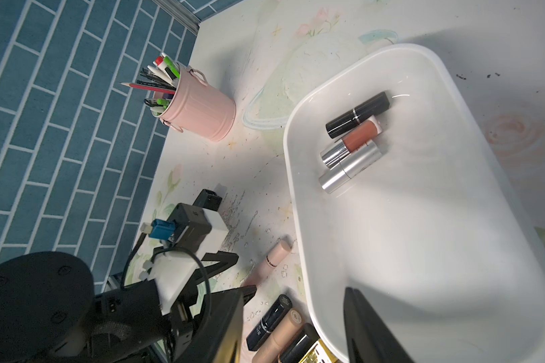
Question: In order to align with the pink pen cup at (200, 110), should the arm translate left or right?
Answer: left

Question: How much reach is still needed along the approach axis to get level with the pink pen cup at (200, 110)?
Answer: roughly 13.3 inches

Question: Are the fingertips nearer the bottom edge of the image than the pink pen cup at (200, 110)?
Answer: yes

